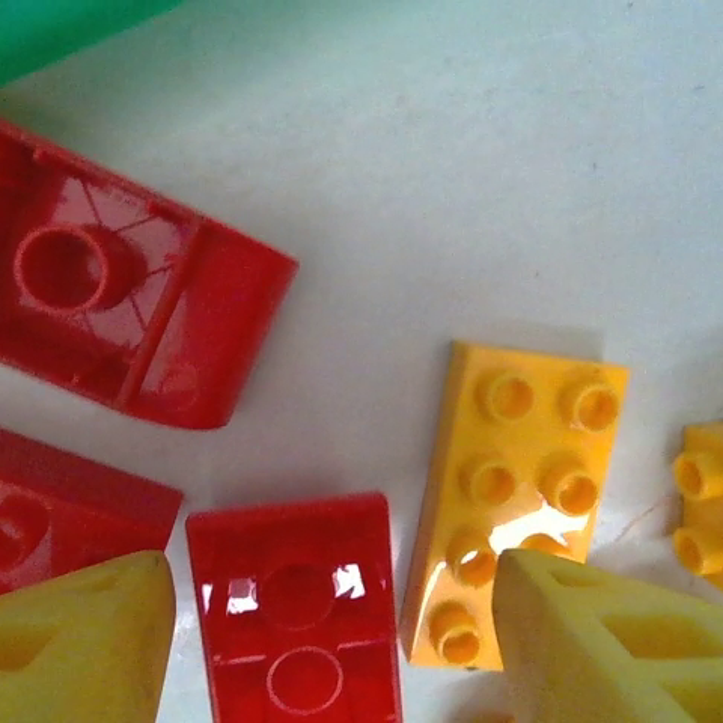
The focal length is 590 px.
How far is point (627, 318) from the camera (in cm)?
11.7
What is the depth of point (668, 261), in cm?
11.6
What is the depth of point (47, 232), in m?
0.083
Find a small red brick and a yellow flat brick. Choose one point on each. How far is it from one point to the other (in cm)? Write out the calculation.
Small red brick: pixel (292, 603), depth ≈ 9.7 cm
Yellow flat brick: pixel (514, 490), depth ≈ 10.9 cm
Offset in the image plane ≈ 4.3 cm
Depth offset = 10.9 - 9.7 = 1.2 cm
Distance = √(offset in the image plane² + depth offset²) = √(4.3² + 1.2²) = 4.5 cm
